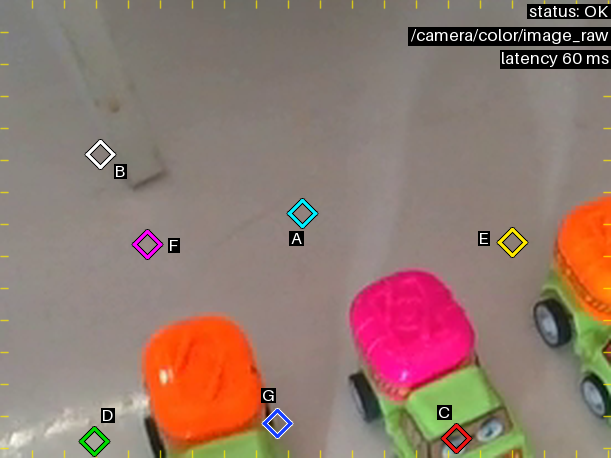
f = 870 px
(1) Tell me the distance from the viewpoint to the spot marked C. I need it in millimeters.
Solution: 188
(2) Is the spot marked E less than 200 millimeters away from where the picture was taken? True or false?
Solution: false
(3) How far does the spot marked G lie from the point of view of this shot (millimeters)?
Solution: 220
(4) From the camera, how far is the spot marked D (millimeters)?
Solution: 222
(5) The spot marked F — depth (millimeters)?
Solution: 258
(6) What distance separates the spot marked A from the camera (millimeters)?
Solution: 260
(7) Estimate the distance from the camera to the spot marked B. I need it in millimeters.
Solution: 280
